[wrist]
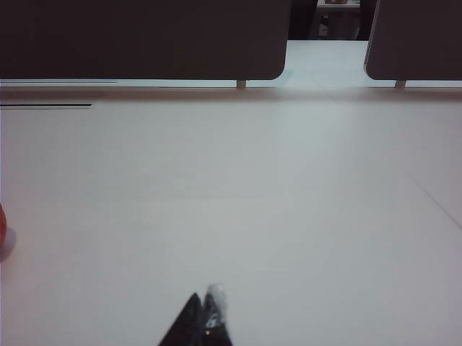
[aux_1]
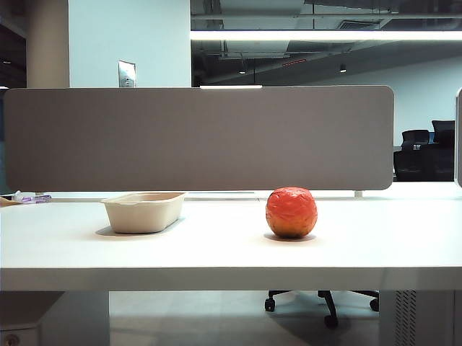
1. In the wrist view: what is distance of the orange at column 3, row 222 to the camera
32 centimetres
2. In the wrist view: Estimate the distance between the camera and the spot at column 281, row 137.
58 centimetres
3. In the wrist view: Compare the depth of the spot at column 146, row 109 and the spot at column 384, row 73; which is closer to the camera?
the spot at column 146, row 109
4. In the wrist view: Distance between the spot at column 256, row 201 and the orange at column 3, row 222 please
27 centimetres
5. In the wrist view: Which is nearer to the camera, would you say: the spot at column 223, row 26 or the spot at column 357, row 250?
the spot at column 357, row 250
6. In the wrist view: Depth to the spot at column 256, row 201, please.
41 centimetres
